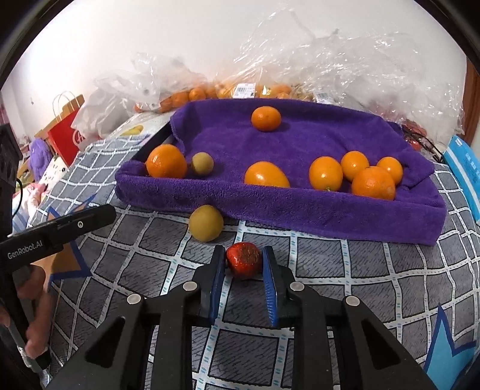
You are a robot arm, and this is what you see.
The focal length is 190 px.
1. Which is farther out, the red strawberry-like fruit at pixel 244,257 or the purple towel at pixel 217,127?
purple towel
2. The red strawberry-like fruit at pixel 244,257 — how wide is it in reality (millimeters)? Leave out the unit.
21
3. Estimate, in the real 3D scene, the distance from the purple towel at pixel 217,127 to the red strawberry-like fruit at pixel 244,257. Measure in millimeters. Leave out the unit.
218
